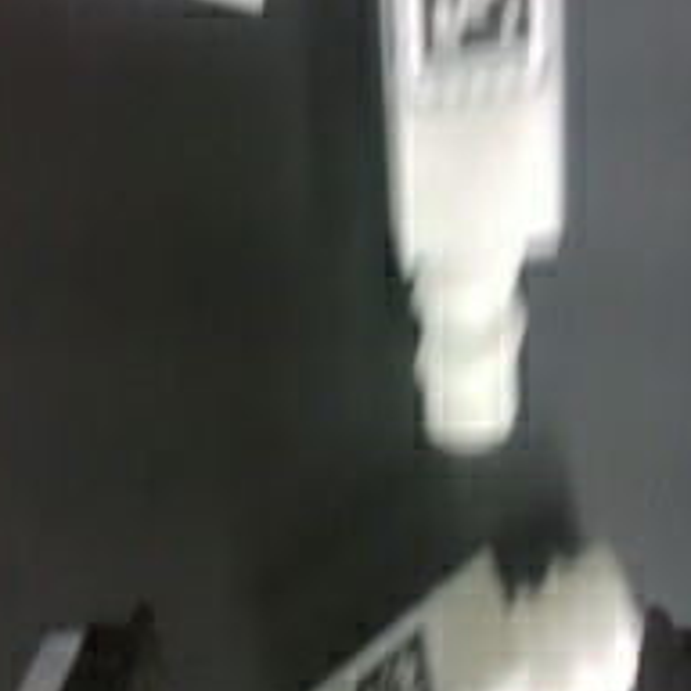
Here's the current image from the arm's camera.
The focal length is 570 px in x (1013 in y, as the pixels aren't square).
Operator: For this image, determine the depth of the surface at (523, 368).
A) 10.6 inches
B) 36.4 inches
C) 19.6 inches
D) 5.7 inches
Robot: D)
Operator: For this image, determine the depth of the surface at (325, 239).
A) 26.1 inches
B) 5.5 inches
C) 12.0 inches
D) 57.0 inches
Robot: B)
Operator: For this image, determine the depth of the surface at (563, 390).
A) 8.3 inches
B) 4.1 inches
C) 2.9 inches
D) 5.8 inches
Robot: D)
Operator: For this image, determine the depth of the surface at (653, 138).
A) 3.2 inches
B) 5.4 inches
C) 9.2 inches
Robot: B)
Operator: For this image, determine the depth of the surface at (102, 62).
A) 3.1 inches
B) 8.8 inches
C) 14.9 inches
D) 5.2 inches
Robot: D)
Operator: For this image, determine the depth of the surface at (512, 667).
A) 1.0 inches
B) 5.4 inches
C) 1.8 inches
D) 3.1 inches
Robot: B)
